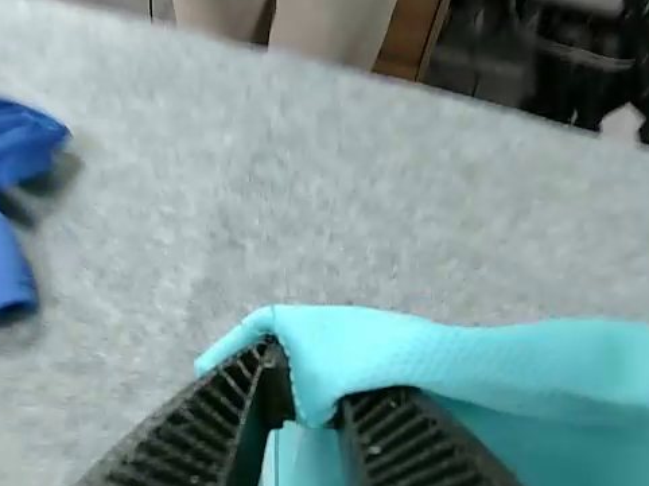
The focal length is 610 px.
> Please tell me the depth of the spot at (115, 210) as seen from the camera. I need it in cm. Reply in plain English.
Maybe 40.3 cm.
> Work out how far the spot at (142, 46) is from the camera's viewpoint. I need it in cm. Reply in plain English.
Close to 49.2 cm.
> Which of the spot at (73, 113) and the spot at (473, 308) is at the greater distance from the camera? Reply in plain English.
The spot at (73, 113), by depth.
